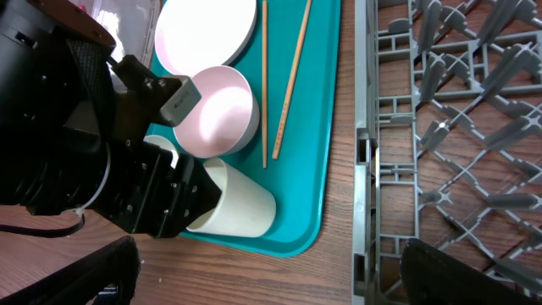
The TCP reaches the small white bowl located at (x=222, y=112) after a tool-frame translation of 67 mm to the left, 39 mm down and 301 mm forward.
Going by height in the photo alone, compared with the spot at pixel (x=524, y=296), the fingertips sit higher.
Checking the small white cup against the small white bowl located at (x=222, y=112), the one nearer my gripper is the small white cup.
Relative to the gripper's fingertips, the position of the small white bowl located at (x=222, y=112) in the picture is higher.
